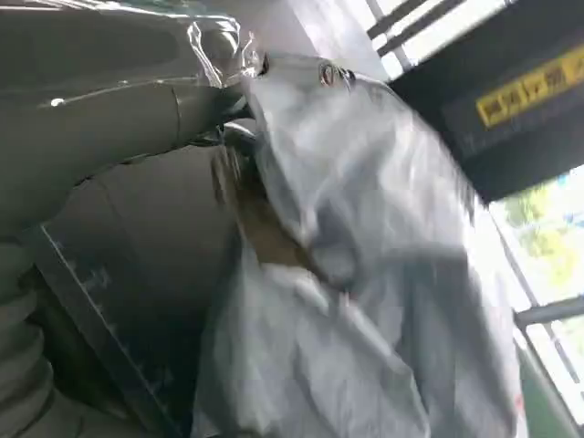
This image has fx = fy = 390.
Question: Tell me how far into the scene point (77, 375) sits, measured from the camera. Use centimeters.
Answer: Close to 13.7 centimeters.

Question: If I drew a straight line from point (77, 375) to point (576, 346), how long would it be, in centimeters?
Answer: About 269.1 centimeters.

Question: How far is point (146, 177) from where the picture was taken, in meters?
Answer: Approximately 0.197 meters.

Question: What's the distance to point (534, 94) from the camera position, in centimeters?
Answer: 29.1 centimeters, roughly.

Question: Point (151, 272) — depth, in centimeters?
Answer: 17.4 centimeters, roughly.

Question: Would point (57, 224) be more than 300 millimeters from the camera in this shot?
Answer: No

